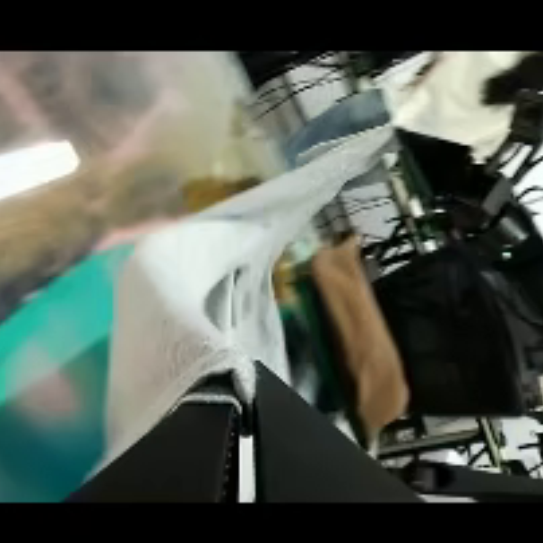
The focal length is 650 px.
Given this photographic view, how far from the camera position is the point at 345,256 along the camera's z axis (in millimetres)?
1066

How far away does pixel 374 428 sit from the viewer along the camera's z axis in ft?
3.520

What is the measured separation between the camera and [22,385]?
0.435 m

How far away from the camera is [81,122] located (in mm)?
606

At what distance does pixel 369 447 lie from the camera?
108.3 centimetres

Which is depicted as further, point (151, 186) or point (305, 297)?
point (305, 297)

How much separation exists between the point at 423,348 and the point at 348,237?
2.753 feet

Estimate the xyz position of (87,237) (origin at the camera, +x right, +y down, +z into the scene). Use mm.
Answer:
(-164, -30, 570)

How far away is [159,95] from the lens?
78.2 cm

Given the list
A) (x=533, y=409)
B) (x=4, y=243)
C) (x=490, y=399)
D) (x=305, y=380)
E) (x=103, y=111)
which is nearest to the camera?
(x=4, y=243)

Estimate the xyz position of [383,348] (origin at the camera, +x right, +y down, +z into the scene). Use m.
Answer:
(0.185, 0.128, 1.081)

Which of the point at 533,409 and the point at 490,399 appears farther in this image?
the point at 533,409

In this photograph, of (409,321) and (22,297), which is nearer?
(22,297)

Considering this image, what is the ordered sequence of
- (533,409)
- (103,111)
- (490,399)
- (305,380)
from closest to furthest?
(103,111)
(305,380)
(490,399)
(533,409)

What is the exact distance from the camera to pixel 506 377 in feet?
5.754

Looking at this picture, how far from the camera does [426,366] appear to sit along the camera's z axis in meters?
1.855

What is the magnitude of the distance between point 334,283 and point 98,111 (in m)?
0.494

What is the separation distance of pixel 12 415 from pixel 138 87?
43.8 centimetres

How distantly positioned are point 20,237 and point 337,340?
0.630 m

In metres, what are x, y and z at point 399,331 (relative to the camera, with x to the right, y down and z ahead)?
(0.368, 0.175, 1.880)

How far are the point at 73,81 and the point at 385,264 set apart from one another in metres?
2.341

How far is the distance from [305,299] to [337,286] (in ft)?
0.179

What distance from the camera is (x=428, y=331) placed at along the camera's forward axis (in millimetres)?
1845
